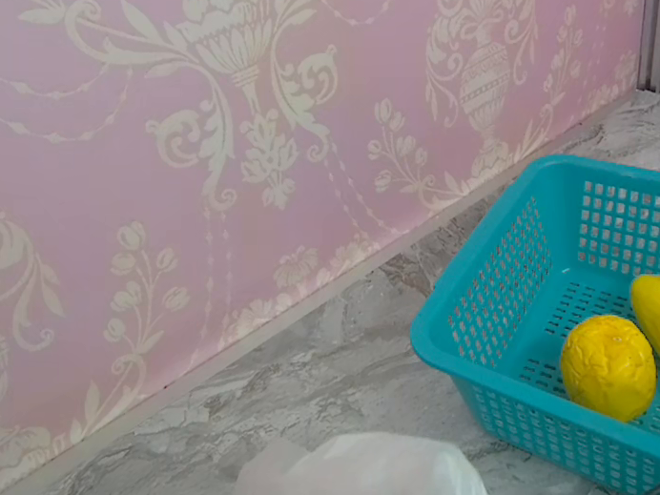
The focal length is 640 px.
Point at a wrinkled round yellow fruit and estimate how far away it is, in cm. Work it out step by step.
Position in the image: (607, 360)
Endpoints: (563, 349), (655, 380)
Span in the image = √((655 − 563)² + (380 − 349)²) = 97 px
Physical span ≈ 7.1 cm
Distance = focal length × physical span ÷ span in the image = 640 × 7.1 ÷ 97 = 46.8 cm
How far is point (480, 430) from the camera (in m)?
0.52
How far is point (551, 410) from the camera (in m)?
0.41
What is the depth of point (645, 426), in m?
0.51
